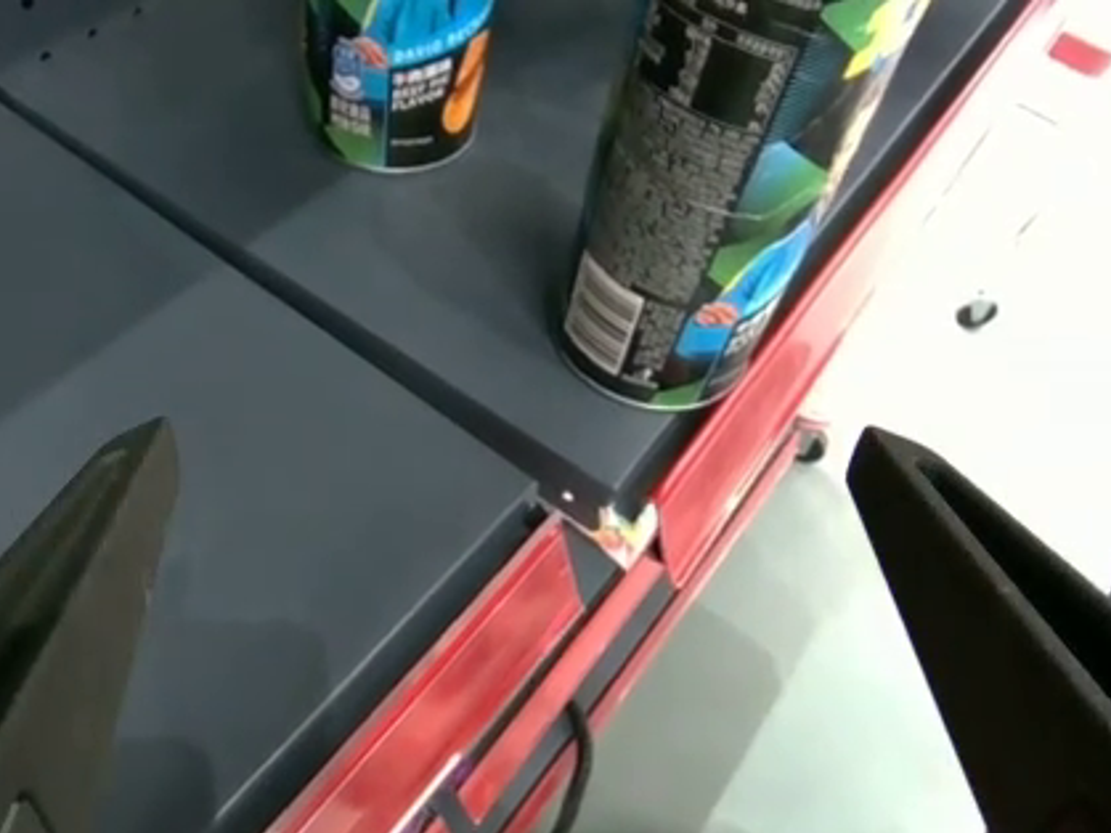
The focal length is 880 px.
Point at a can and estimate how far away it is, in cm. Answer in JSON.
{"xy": [754, 80], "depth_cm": 19.7}
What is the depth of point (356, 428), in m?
0.27
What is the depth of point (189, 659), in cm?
22.6
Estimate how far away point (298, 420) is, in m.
0.27
